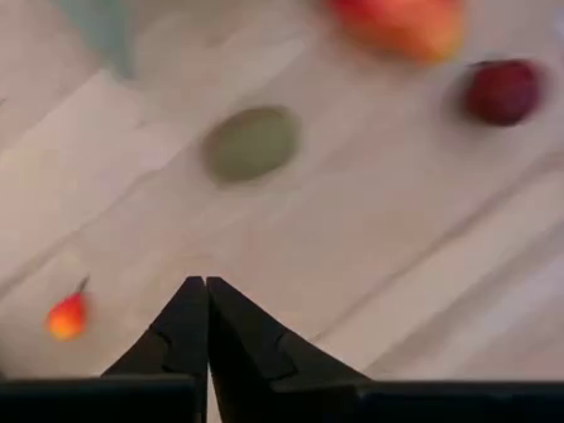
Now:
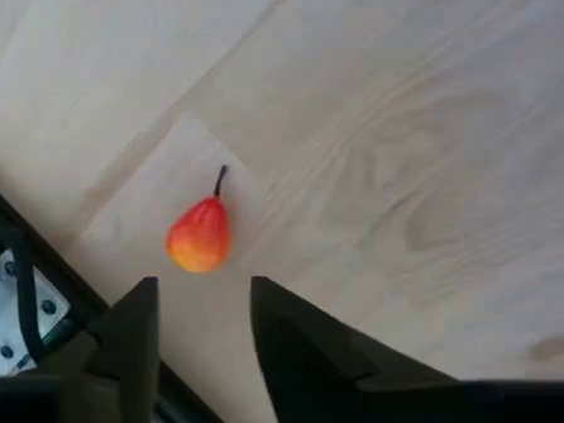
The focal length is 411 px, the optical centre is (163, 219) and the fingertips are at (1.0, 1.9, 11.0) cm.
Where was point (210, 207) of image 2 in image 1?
[74, 301]
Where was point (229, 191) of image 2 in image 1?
[86, 293]
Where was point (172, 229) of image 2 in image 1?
[50, 313]
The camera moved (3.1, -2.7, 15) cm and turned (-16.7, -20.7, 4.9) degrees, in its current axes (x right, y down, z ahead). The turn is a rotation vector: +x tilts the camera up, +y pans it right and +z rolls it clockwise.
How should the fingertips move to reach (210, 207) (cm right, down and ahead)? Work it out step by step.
Match in image 1: (74, 301)
Lens distortion: small
With the camera's turn undone = (74, 301) rotated by (16.7, 20.7, -4.9) degrees = (227, 179)
Parallax in y = 179 − 207 = -28 px
Pixels from centre = 179 − 219 = -40 px
Depth = (focal length × move down − pixels from centre × move ahead) ÷ parallax = (411 × (-2.7) − (-40) × 15) ÷ (-28) = (-1109.7 − (-600)) ÷ (-28) = -509.7 ÷ (-28) = 18.2 cm
Right of the camera = (x − centre x) × depth ÷ focal length = (210 − 163) × 18.2 ÷ 411 = 2.1 cm
Down from the camera = (y − centre y) × depth ÷ focal length = (207 − 219) × 18.2 ÷ 411 = -0.5 cm
From the fingertips = (right, down, depth) − fingertips = (2.1, -0.5, 18.2) − (1.0, 1.9, 11.0) = (1.1, -2.4, 7.2) cm
Between the fingers? no
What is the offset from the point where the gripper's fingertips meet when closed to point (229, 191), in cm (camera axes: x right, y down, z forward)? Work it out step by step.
Match in image 1: (86, 293)
Lens distortion: small
With the camera's turn undone = (86, 293) rotated by (16.7, 20.7, -4.9) degrees = (238, 171)
Parallax in y = 171 − 191 = -20 px
Pixels from centre = 171 − 219 = -48 px
Depth = (focal length × move down − pixels from centre × move ahead) ÷ parallax = (411 × (-2.7) − (-48) × 15) ÷ (-20) = (-1109.7 − (-720)) ÷ (-20) = -389.7 ÷ (-20) = 19.5 cm
Right of the camera = (x − centre x) × depth ÷ focal length = (229 − 163) × 19.5 ÷ 411 = 3.1 cm
Down from the camera = (y − centre y) × depth ÷ focal length = (191 − 219) × 19.5 ÷ 411 = -1.3 cm
From the fingertips = (right, down, depth) − fingertips = (3.1, -1.3, 19.5) − (1.0, 1.9, 11.0) = (2.1, -3.2, 8.5) cm
Between the fingers? no
